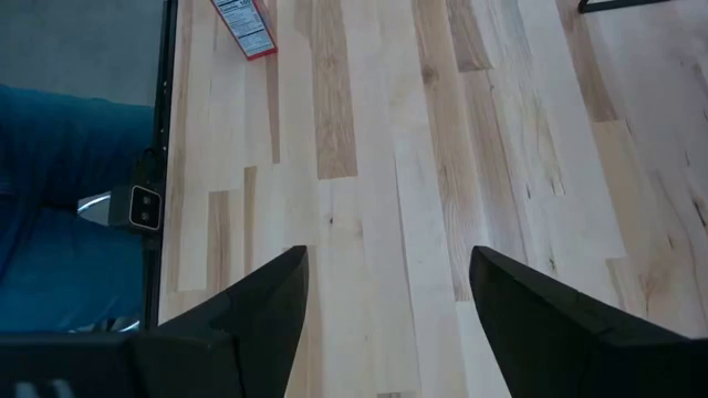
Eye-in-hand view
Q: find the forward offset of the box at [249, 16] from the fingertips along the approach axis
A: 35.1 centimeters
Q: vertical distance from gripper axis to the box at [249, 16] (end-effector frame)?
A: up by 11.0 centimeters
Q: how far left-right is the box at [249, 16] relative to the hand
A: left by 13.3 centimeters
